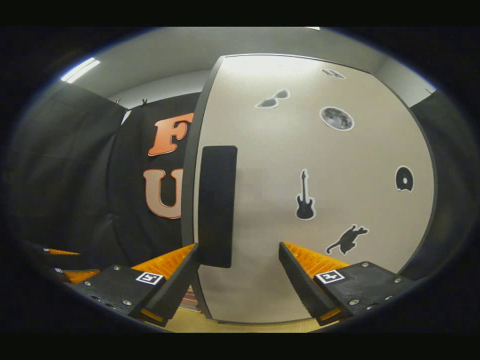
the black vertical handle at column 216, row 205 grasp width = 4 centimetres.
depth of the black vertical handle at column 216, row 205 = 15 centimetres.
